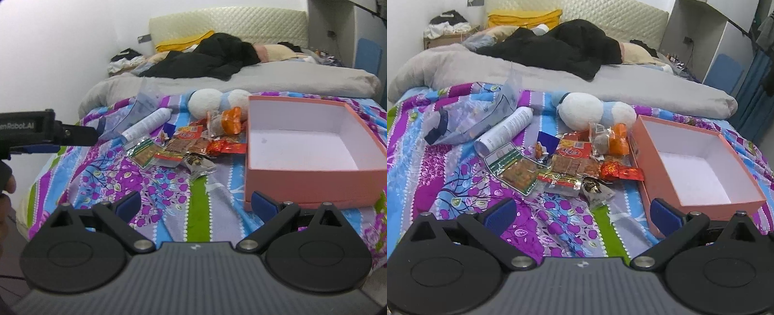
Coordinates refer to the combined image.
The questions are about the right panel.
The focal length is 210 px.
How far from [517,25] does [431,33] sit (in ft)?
2.493

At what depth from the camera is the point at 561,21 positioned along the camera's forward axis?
1626mm

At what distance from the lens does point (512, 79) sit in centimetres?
51.1

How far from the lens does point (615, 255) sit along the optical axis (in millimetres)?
360

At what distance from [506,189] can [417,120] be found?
0.361 m

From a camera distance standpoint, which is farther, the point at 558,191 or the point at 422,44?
the point at 422,44

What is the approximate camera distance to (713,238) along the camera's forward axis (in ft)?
0.263

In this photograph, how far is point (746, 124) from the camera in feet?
6.452

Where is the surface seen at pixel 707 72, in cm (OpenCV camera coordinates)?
(133.8, -89.7, 177.2)

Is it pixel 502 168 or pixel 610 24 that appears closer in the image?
pixel 502 168

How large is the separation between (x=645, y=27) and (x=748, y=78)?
1.484m

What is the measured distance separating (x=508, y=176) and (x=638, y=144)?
0.339 m

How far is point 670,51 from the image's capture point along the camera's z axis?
200.1 cm

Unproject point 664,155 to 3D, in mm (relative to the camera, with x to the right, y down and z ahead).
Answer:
(271, -6, 639)

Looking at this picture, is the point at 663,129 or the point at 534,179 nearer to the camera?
the point at 534,179

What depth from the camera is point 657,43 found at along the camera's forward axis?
190.1cm

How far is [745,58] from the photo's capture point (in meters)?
1.655
